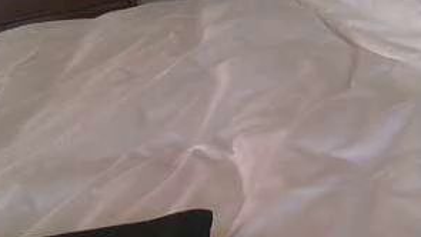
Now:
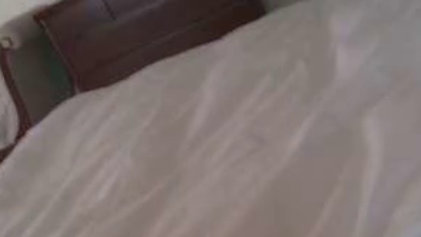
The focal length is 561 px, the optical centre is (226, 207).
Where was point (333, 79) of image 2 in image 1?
[198, 44]
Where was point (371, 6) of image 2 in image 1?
[236, 4]
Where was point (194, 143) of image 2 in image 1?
[70, 75]
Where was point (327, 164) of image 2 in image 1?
[186, 89]
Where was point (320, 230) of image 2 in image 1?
[175, 125]
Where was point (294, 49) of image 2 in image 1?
[168, 25]
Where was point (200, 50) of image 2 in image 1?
[78, 20]
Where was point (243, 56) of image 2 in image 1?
[121, 24]
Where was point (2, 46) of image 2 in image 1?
out of view
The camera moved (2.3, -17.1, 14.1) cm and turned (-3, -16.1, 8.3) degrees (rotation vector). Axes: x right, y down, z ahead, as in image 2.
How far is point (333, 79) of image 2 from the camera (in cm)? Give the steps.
Same point in image 1: (198, 44)
Lens distortion: small
With the camera's turn undone = (198, 44) rotated by (3, 16.1, -8.3) degrees = (332, 2)
Shift in y = 2 − 79 = -77 px
Pixels from centre = 2 − 207 = -205 px
Depth = (focal length × move down − pixels from centre × move ahead) / shift = (561 × (-17.1) − (-205) × 14.1) / (-77) = (-9593.1 − (-2890.5)) / (-77) = -6702.6 / (-77) = 87.0 cm
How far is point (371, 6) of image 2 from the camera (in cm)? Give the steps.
Same point in image 1: (236, 4)
Lens distortion: small
With the camera's turn undone = (236, 4) rotated by (3, 16.1, -8.3) degrees = (366, -50)
Shift in y = -50 − 6 = -56 px
Pixels from centre = -50 − 207 = -257 px
Depth = (focal length × move down − pixels from centre × move ahead) / shift = (561 × (-17.1) − (-257) × 14.1) / (-56) = (-9593.1 − (-3623.7)) / (-56) = -5969.4 / (-56) = 106.6 cm
